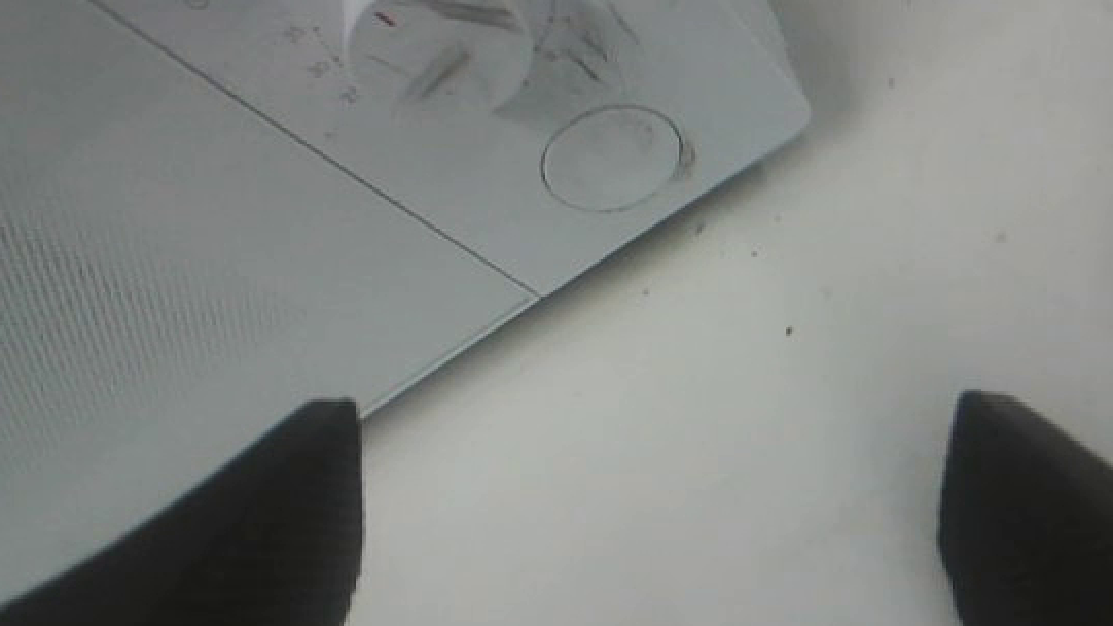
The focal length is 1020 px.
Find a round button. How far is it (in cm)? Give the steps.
Location: (614, 159)
Edges: (544, 159), (679, 159)
Apparent size = 679 - 544 = 135 px
Real size ≈ 3.5 cm
Depth = focal length * real size / apparent size = 1020 * 3.5 / 135 = 26.4 cm
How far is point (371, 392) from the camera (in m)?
0.301
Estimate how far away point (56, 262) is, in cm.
24.1
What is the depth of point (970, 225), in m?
0.242
